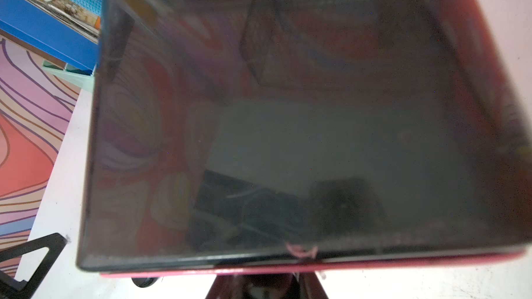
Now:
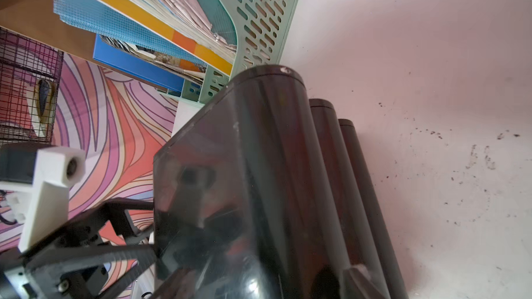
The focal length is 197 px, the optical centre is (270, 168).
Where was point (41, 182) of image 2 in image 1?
out of view
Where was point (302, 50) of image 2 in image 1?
hidden
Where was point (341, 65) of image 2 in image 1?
hidden
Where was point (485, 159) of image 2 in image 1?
hidden
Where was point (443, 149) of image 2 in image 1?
hidden
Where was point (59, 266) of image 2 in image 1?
out of view
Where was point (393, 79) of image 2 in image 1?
hidden
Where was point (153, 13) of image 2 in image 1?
out of view
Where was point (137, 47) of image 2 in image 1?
out of view
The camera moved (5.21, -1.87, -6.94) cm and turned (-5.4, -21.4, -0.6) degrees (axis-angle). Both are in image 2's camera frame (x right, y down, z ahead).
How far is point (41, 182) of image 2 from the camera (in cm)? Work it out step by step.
In image 1: out of view, so can't triangulate
Depth ≈ 18.2 cm
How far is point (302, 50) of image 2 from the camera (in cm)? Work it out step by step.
In image 1: hidden, so can't triangulate
Depth ≈ 33.6 cm
